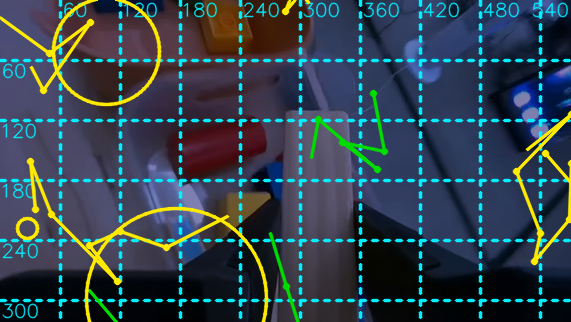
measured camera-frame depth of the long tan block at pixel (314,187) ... 10cm.
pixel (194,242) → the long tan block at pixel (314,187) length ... 10cm.
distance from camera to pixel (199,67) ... 15cm.
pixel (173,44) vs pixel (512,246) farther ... Pixel (512,246).
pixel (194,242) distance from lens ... 17cm.
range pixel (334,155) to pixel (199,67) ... 9cm.
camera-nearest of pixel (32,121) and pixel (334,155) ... Pixel (334,155).
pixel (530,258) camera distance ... 169cm.
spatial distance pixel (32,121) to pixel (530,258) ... 227cm.
